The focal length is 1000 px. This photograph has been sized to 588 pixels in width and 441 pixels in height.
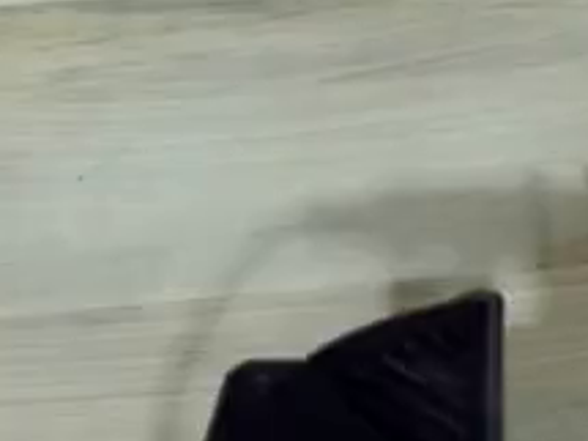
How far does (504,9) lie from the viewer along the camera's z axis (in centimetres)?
44.3

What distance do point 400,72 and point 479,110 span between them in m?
0.039

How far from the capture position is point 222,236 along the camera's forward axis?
18.00 inches

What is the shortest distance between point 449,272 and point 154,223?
0.434ft

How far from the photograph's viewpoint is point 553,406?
424mm

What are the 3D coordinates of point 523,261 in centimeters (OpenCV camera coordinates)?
(10.1, 1.8, 43.2)

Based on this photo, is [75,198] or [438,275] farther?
[75,198]

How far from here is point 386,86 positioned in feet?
1.476

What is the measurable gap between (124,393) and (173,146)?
0.110 meters

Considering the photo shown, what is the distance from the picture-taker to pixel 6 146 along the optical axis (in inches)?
18.84

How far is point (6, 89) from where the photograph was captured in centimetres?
48.1

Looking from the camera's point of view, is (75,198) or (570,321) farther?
(75,198)

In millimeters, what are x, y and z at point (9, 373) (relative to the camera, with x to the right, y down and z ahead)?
(-121, 67, 469)

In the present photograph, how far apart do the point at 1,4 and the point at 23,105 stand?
47 millimetres

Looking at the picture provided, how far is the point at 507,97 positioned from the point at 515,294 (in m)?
0.088

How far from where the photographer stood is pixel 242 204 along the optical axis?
45.7cm

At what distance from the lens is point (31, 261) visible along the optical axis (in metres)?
0.472

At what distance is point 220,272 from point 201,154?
0.174ft

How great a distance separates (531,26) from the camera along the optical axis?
440 mm

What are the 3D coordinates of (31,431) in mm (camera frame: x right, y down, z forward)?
(-111, 92, 465)
